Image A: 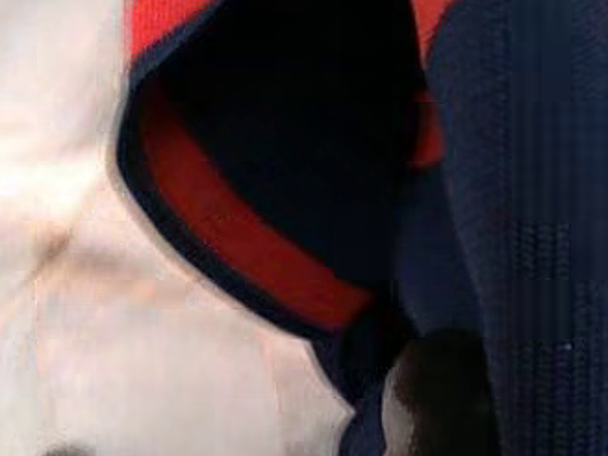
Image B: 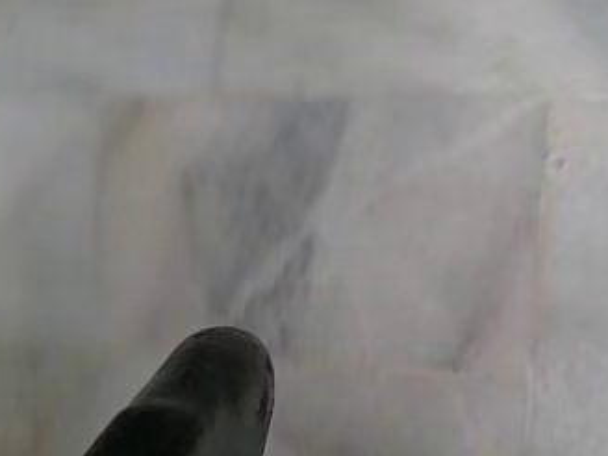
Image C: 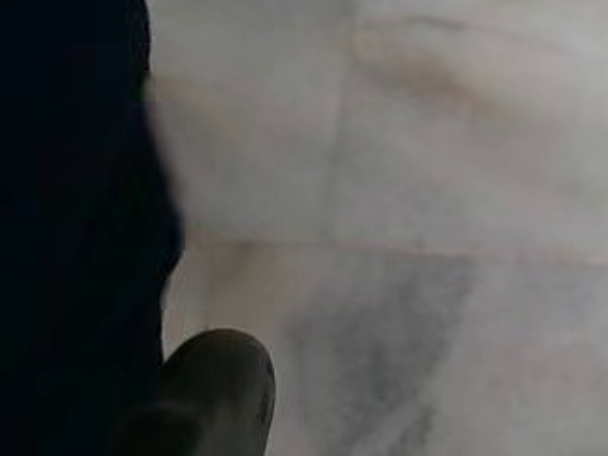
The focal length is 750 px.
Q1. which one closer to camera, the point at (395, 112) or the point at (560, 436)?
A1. The point at (560, 436) is nearer.

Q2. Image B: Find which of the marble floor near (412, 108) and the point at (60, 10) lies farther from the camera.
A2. I think the point at (60, 10).

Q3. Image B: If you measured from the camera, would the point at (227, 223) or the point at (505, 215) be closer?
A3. The point at (505, 215) is closer to the camera.

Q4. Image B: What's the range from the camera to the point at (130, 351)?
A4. Roughly 0.730m from the viewpoint.

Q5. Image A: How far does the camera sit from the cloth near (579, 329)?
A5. I'd say 0.056m.

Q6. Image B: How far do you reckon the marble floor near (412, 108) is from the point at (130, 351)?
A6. Estimated: 0.351m.

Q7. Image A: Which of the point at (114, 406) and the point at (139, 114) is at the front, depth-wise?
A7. The point at (139, 114) is closer.

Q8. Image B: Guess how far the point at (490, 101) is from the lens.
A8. About 0.625m.

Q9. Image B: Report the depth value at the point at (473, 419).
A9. Maybe 0.584m.

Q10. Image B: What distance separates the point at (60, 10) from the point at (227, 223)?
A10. Roughly 0.310m.

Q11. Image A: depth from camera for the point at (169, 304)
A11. The depth is 0.785m.

